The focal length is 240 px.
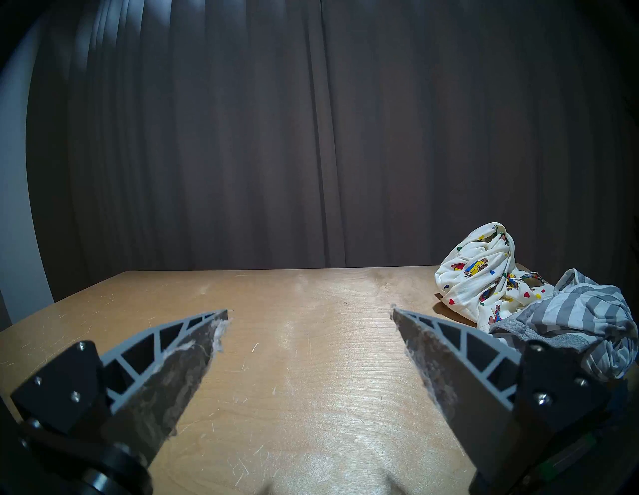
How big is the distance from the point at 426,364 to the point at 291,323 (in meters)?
0.34

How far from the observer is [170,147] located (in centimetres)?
114.3

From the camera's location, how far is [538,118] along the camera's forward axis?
0.85 m

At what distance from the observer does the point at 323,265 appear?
1.16 meters

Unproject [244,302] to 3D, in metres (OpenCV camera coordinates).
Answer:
(-0.148, 0.117, 0.498)

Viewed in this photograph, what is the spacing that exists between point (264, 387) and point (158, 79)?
1.50m

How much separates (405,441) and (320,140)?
41.09 inches

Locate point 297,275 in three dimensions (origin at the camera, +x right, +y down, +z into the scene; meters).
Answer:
(-0.048, 0.075, 0.620)

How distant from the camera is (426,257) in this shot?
1.09m

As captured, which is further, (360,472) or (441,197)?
(441,197)

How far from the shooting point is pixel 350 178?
3.463 feet

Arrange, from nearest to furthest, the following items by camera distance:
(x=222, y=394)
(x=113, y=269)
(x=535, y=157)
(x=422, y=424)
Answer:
1. (x=422, y=424)
2. (x=222, y=394)
3. (x=535, y=157)
4. (x=113, y=269)

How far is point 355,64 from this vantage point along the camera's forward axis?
94.2cm

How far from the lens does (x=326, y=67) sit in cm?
96.1

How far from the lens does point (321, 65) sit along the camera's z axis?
3.117 ft

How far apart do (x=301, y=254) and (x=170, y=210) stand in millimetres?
741

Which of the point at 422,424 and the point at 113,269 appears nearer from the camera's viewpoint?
the point at 422,424

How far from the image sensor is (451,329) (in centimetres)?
8.0

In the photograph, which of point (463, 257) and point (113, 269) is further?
point (113, 269)

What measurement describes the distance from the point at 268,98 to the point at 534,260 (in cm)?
143.4

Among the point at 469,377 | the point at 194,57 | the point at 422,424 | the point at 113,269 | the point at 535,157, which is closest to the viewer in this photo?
the point at 469,377

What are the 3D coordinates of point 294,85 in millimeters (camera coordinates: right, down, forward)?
(-92, -688, 981)

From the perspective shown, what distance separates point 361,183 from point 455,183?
408 millimetres
